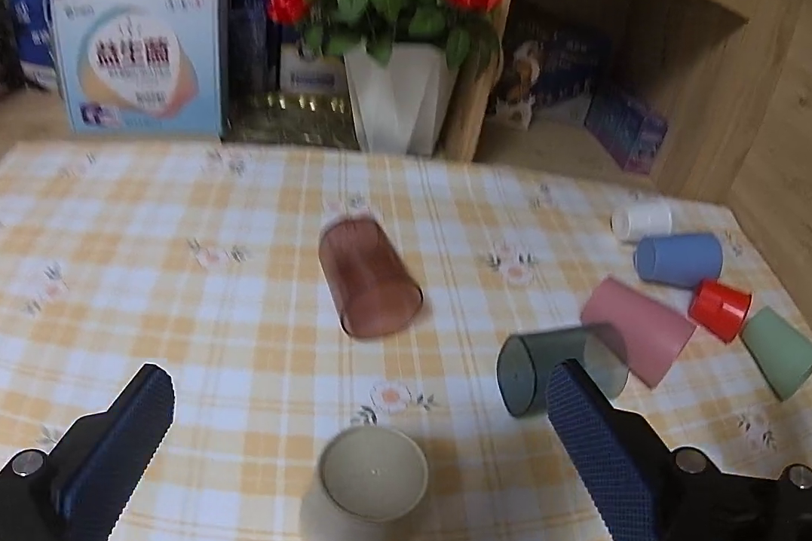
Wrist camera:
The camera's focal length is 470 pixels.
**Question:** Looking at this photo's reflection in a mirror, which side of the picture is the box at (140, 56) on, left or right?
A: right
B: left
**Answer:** A

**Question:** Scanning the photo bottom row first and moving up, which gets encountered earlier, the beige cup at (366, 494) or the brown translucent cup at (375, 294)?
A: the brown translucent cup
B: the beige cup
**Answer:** B

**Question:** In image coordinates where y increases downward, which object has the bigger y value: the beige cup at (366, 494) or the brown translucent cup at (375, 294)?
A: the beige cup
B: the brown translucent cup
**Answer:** A

